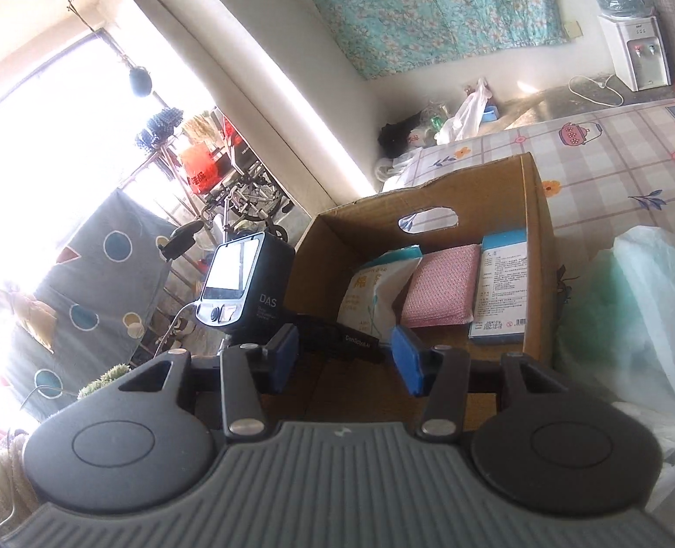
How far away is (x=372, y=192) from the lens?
1612 millimetres

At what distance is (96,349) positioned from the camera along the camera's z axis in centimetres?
165.6

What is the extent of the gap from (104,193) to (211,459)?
8.143ft

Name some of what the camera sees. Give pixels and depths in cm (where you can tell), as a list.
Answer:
- checked mattress [609, 155]: 30.9 cm
- water dispenser [635, 51]
- box [535, 251]: 19.7 cm
- pale plastic bag [635, 312]

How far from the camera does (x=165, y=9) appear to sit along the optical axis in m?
1.02

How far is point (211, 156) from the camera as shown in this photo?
1.88 metres

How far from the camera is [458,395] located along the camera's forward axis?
0.07m

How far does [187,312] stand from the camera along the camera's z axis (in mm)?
2088

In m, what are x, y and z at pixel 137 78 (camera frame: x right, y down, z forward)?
(-1.347, -1.277, 1.587)

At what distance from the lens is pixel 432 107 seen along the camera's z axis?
5.013ft

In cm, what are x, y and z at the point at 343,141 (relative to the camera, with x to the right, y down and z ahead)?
(2.9, -63.3, 147.6)

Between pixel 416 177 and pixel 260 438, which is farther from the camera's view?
pixel 416 177

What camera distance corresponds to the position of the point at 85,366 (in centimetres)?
157.8

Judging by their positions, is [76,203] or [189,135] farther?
[189,135]

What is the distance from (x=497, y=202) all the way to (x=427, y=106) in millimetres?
1514

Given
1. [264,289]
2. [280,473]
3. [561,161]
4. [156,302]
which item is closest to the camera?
[280,473]

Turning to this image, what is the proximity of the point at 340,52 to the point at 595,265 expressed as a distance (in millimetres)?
1819

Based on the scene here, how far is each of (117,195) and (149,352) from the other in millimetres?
1099
